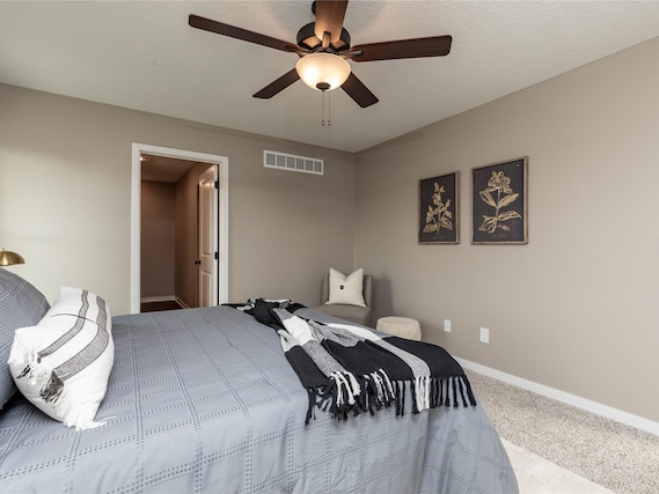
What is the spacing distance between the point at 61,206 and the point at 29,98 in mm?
923

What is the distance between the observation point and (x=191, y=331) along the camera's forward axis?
1.92 m

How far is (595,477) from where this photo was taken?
1.68m

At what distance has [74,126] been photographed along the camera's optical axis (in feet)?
10.1

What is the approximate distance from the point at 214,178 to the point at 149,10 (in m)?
2.00

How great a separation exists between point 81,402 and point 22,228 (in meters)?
2.74

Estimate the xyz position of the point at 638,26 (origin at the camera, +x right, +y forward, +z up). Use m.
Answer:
(1.86, 1.98, 1.33)

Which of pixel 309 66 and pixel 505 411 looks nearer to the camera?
pixel 309 66

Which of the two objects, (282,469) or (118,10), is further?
(118,10)

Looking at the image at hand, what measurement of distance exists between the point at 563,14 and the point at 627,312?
192 cm

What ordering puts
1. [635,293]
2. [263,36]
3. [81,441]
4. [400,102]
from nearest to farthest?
[81,441]
[263,36]
[635,293]
[400,102]

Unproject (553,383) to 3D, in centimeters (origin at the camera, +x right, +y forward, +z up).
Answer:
(174, 258, -106)

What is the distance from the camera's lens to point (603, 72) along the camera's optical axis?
2.32 metres

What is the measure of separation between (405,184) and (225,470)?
3.44 meters

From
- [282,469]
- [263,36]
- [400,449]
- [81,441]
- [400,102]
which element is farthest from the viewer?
[400,102]

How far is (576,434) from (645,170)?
1.75 meters

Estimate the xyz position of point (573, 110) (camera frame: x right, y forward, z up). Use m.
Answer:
(1.84, 2.48, 1.03)

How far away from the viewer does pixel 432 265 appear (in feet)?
11.7

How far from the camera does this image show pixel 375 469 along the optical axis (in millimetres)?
1229

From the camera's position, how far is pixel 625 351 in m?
2.22

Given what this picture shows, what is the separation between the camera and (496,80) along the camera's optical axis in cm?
264

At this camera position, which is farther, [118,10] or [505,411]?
[505,411]

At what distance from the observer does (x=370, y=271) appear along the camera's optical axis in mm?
4450
